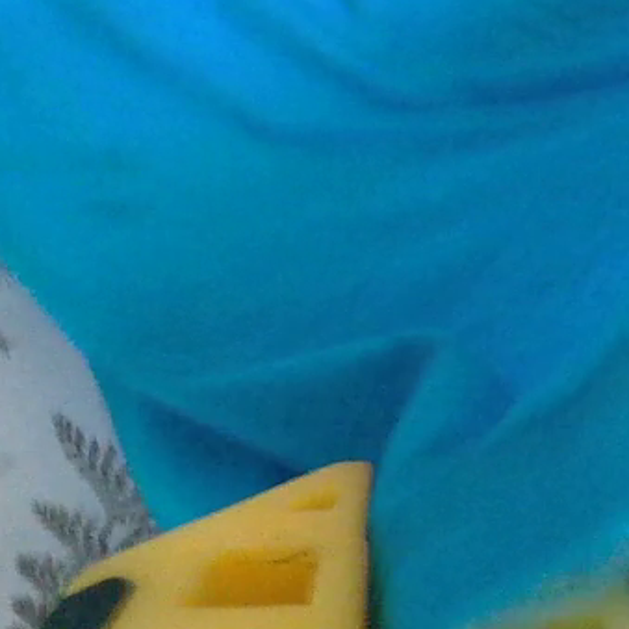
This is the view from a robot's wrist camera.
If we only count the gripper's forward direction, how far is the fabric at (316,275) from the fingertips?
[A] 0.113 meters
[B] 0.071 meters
[A]
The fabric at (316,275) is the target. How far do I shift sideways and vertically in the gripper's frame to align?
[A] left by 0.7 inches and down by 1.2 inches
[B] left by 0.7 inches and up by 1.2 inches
[A]
